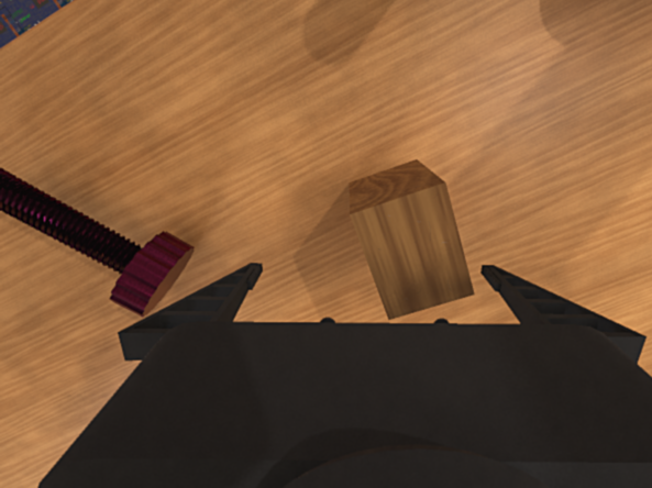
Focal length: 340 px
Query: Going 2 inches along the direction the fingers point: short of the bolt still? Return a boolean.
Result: false
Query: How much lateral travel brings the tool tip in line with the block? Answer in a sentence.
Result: My estimate is 0.6 inches to the right.
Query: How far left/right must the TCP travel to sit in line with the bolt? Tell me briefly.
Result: 5.9 inches to the left, roughly.
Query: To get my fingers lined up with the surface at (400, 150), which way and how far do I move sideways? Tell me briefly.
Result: Something like 0.8 inches to the right.
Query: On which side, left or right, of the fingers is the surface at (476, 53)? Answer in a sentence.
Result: Pretty sure it's right.
